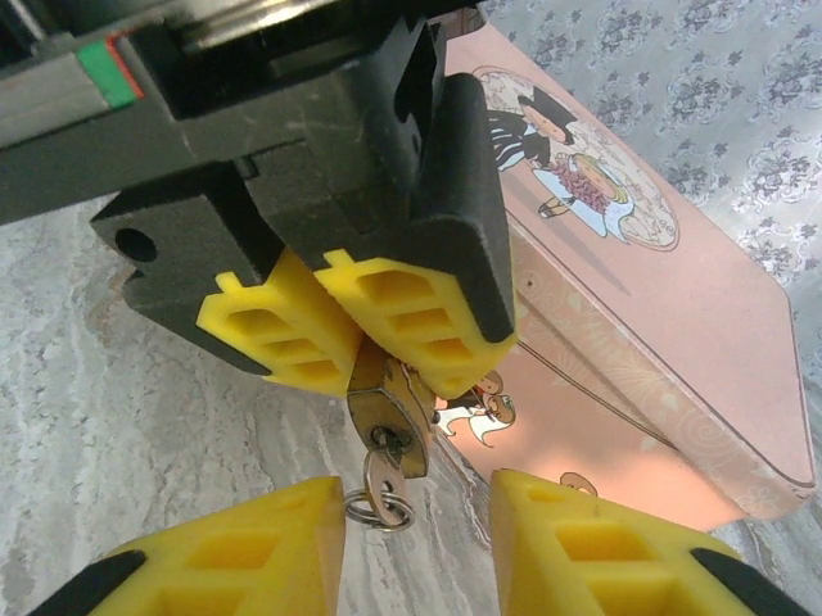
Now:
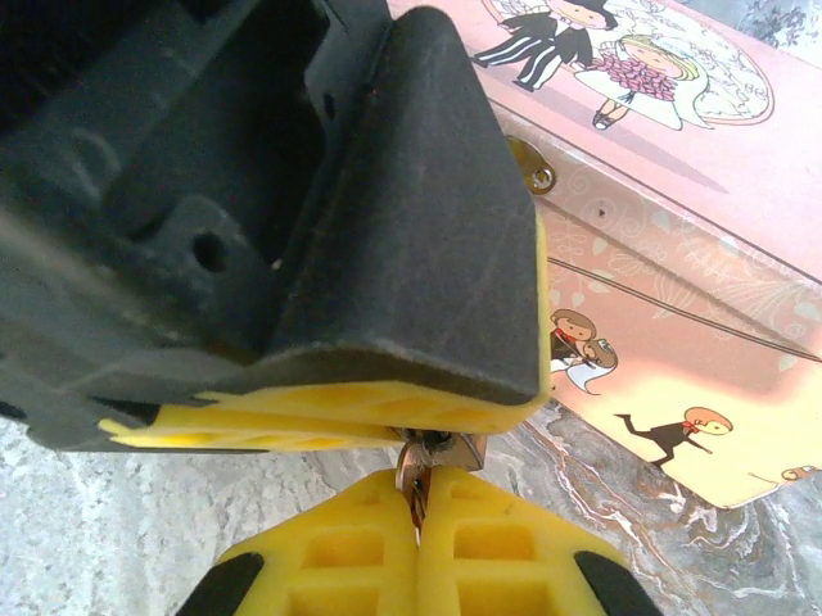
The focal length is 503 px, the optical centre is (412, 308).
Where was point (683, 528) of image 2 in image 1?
hidden
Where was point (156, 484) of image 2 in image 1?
[99, 438]
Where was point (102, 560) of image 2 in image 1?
[32, 500]
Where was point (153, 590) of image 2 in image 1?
[80, 539]
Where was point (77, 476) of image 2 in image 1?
[21, 415]
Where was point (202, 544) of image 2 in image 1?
[136, 503]
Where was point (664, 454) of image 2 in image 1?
hidden
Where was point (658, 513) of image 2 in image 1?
hidden
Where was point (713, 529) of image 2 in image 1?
hidden
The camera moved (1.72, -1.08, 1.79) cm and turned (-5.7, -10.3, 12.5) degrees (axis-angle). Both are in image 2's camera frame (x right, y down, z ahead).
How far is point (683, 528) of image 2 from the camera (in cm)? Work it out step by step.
Same point in image 1: hidden, so can't triangulate
Estimated depth ≈ 16.1 cm
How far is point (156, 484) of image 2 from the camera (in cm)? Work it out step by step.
Same point in image 1: (99, 438)
Lens distortion: small
With the camera's turn undone = (99, 438) rotated by (5.7, 10.3, -12.5) degrees = (244, 426)
Shift in x = 244 - 156 = 88 px
Pixels from centre = 244 - 412 = -168 px
Depth = (focal length × move right - pixels from centre × move ahead) / shift = (503 × 1.72 - (-168) × 1.79) / 88 = (865.16 - (-300.72)) / 88 = 1165.88 / 88 = 13.2 cm
